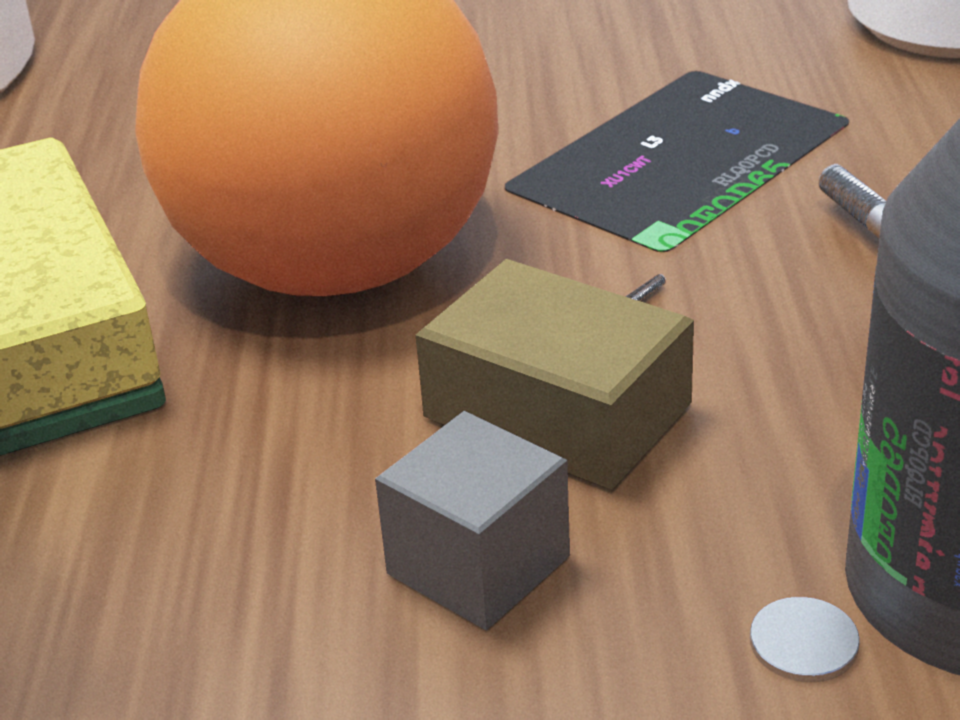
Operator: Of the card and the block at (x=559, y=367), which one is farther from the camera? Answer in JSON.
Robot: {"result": "card"}
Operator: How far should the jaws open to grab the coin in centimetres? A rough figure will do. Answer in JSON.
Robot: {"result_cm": 2}
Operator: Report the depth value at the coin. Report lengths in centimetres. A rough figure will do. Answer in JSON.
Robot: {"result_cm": 28}
